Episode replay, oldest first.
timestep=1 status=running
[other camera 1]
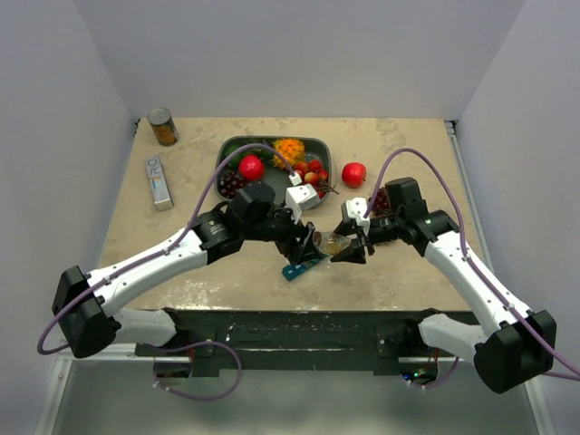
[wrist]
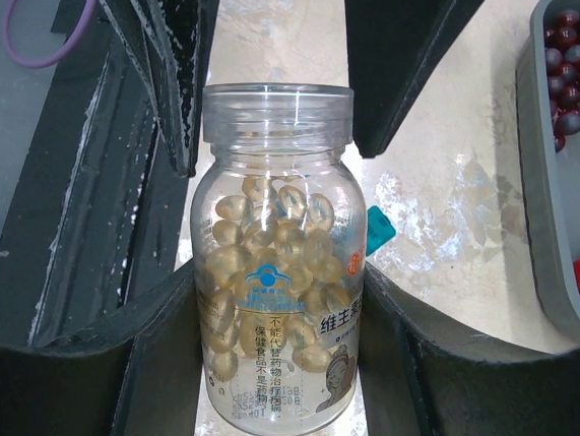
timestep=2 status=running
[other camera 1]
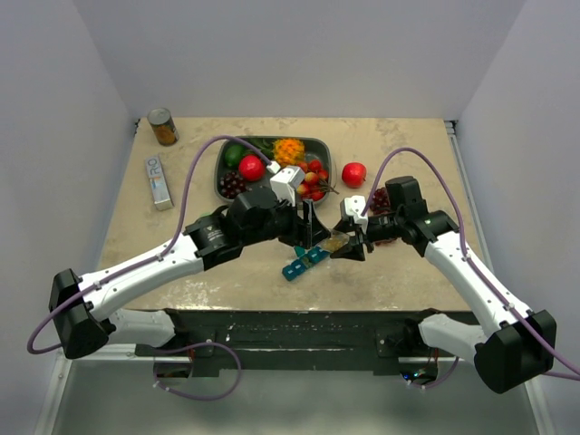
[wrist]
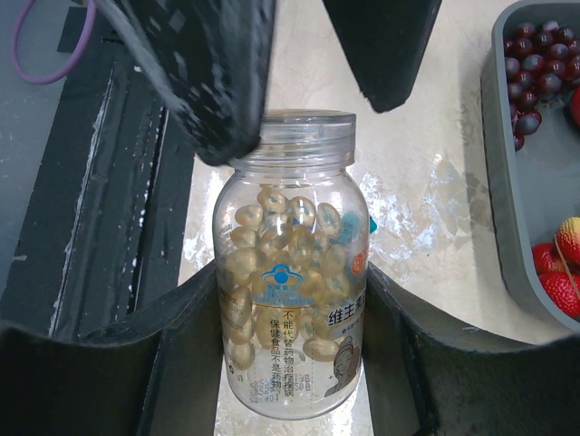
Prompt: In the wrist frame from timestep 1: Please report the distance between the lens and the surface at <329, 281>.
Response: Roughly 10.2 cm

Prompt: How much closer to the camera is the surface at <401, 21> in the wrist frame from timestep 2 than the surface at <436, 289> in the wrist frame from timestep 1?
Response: 23.8 cm

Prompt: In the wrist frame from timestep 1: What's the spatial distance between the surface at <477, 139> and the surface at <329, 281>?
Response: Roughly 34.7 cm

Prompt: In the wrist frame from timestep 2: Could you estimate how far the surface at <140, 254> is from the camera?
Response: Roughly 33.7 cm

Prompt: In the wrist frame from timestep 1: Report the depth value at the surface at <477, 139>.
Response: Roughly 38.9 cm

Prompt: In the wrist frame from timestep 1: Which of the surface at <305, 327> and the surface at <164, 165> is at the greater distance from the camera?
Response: The surface at <164, 165>

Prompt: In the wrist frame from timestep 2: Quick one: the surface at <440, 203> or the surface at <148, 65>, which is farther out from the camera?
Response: The surface at <440, 203>

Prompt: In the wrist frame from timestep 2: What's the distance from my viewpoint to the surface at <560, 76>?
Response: Roughly 35.9 cm

